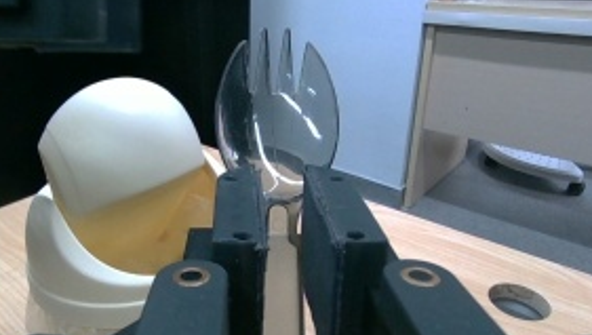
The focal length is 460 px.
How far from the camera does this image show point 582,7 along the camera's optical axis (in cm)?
135.3

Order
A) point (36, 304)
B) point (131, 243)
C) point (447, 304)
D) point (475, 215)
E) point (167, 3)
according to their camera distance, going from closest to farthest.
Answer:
point (447, 304) < point (36, 304) < point (131, 243) < point (167, 3) < point (475, 215)

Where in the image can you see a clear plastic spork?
(279, 121)

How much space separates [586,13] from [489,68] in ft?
0.859

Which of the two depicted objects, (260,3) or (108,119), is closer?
(108,119)

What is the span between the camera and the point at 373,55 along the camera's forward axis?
5.350 ft

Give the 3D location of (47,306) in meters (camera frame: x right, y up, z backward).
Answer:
(-0.131, -0.073, -0.226)

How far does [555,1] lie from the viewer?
147.0 centimetres

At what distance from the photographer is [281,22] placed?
180.5 cm

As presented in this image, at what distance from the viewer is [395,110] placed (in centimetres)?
166.0

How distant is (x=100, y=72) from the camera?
1.590 m

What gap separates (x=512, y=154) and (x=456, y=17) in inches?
29.56

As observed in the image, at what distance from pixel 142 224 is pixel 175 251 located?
0.050 meters

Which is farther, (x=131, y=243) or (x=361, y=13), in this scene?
(x=361, y=13)

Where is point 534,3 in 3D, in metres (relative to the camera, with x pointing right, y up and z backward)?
(0.686, 0.479, -1.426)

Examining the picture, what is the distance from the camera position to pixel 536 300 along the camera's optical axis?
438 mm

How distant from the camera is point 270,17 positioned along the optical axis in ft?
5.990

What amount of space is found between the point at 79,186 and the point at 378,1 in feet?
4.902
